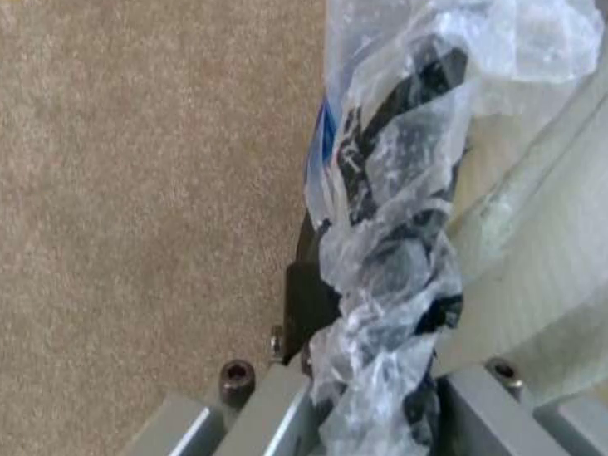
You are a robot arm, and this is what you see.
The spot at (104, 45) lies at roughly 32.8 cm from the camera.
The distance of the spot at (41, 47) from the spot at (41, 84) is about 2.3 cm.
The straight-line distance between the spot at (6, 230) and the spot at (104, 45) is 13.1 cm.
From the look of it, the spot at (102, 295) is 30.0 cm from the camera.
The camera sees the spot at (41, 84) at a depth of 31.5 cm.
From the look of it, the spot at (6, 230) is 29.4 cm from the camera.
